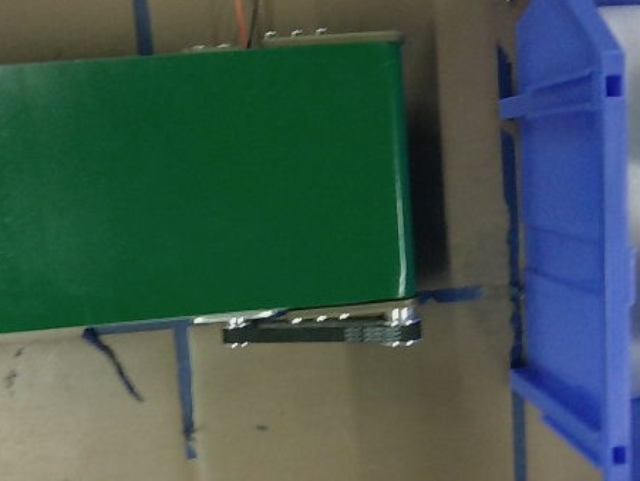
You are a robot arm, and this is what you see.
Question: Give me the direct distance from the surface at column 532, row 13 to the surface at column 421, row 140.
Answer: 10.3 centimetres

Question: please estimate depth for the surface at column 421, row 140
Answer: 45.7 centimetres

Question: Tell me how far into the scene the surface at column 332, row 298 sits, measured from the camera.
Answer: 38.8 centimetres

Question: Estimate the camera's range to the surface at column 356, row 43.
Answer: 37.7 centimetres

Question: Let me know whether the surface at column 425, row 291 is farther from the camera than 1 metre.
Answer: No

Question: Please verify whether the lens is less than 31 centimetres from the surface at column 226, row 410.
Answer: No

